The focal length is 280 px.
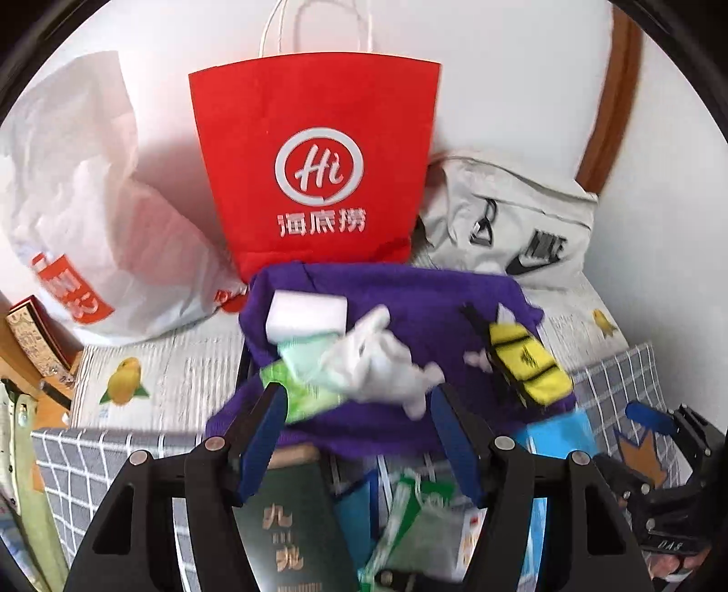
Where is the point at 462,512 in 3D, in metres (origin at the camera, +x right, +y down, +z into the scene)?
(0.096, 0.182, 0.199)

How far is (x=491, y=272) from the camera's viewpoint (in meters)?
0.349

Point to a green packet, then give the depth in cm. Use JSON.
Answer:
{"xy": [305, 391], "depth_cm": 23.2}

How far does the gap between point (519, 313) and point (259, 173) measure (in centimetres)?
33.9

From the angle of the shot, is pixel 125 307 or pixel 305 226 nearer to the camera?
pixel 125 307

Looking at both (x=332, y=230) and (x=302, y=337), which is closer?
(x=302, y=337)

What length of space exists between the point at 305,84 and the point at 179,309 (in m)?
0.263

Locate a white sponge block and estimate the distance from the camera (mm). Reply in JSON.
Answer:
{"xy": [307, 312], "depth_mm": 282}

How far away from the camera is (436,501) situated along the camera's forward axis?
20.4 centimetres

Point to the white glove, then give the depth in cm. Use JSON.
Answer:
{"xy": [382, 355], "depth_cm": 22.4}

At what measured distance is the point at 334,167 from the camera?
0.793 ft

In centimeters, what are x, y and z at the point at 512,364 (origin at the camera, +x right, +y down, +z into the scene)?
(15.1, 4.8, 24.5)

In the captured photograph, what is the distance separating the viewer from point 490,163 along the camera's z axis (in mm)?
284

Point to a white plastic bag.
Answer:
(82,205)

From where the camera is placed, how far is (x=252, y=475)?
70 millimetres

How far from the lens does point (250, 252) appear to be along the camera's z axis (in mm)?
310

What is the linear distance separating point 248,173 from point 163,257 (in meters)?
0.119

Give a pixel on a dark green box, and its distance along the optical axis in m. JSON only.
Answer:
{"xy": [286, 528], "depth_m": 0.141}

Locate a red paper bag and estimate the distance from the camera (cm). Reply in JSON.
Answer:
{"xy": [314, 168], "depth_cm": 23.9}

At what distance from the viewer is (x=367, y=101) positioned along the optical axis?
19.3 cm

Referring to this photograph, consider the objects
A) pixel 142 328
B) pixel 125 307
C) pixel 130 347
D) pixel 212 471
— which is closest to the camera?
pixel 212 471

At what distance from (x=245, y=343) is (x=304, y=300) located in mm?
76

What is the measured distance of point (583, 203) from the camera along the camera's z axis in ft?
1.072
